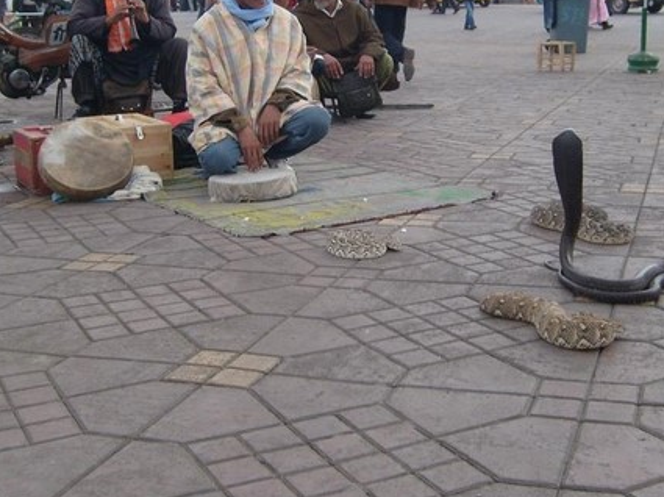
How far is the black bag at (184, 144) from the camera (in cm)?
630.5
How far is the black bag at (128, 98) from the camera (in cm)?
759.8
